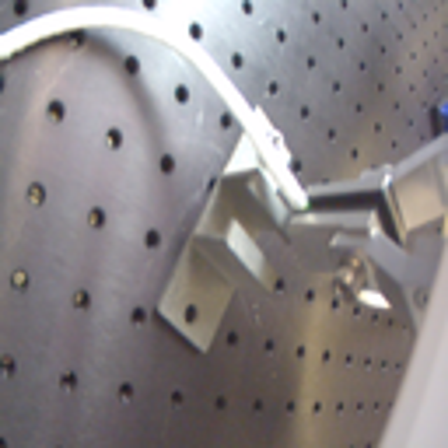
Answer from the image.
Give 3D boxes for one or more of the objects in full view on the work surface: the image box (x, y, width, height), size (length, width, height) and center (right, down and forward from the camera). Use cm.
- metal bracket: [158, 136, 132, 218], [7.4, 3.1, 3.0], [0.6, 0.7, 16.2] cm

